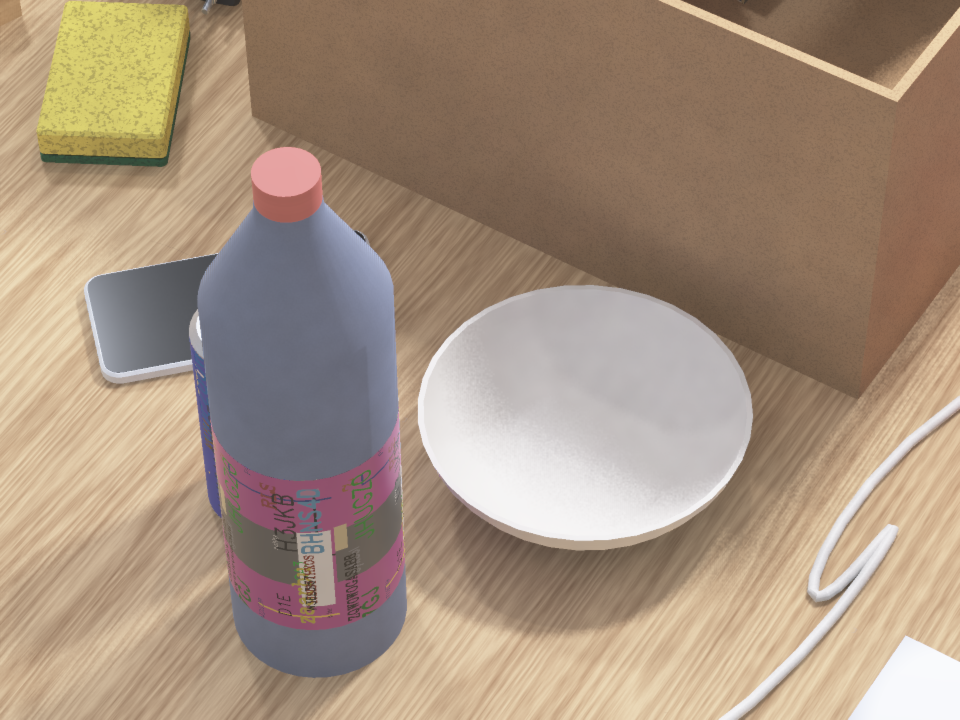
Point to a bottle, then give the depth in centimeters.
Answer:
(305, 428), 136.8 centimeters

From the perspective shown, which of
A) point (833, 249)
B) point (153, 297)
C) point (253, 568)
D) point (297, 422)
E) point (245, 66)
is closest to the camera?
point (297, 422)

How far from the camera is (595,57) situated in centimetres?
156.8

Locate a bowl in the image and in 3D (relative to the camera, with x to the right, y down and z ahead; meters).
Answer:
(585, 416), at (0.056, 0.030, 1.617)

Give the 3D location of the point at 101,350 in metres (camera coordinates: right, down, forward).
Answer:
(-0.204, -0.005, 1.645)

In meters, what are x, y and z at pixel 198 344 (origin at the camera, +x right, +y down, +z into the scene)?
(-0.137, -0.008, 1.481)

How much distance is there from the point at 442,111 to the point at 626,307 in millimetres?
153

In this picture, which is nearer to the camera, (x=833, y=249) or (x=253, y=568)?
(x=253, y=568)

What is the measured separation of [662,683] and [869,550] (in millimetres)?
133

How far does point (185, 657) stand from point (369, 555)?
127 millimetres

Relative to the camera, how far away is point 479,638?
1.53 metres

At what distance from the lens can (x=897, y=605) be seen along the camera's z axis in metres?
1.54

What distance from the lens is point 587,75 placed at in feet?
5.18

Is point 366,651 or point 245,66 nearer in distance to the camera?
point 366,651

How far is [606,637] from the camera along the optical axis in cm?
152.7

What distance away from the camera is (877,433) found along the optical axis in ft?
5.29

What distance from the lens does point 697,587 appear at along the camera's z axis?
1547mm

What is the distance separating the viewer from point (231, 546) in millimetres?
1468

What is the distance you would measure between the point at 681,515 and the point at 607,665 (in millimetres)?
83
